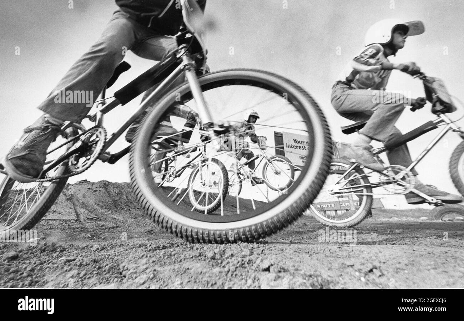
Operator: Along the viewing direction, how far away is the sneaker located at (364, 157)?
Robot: around 156.7cm
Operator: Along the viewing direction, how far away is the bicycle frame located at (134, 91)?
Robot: around 103.6cm
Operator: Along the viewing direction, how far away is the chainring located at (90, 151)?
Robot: around 99.8cm
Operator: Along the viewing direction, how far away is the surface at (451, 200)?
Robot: around 143.2cm
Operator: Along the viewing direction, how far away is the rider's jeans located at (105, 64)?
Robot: around 99.4cm
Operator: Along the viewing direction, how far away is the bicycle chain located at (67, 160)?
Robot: around 104.9cm
